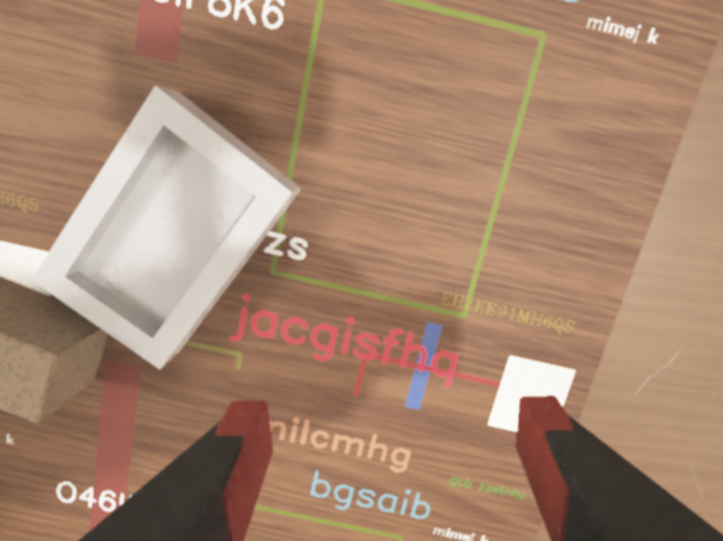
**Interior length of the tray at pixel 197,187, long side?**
2.5 in

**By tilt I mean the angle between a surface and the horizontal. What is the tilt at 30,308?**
90°

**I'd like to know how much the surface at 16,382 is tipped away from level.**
0°

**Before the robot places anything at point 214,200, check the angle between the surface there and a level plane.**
0°

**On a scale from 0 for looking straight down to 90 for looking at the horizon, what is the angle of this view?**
14°

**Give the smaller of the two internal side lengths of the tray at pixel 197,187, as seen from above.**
1.4 in

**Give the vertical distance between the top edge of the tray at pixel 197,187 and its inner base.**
0.3 in

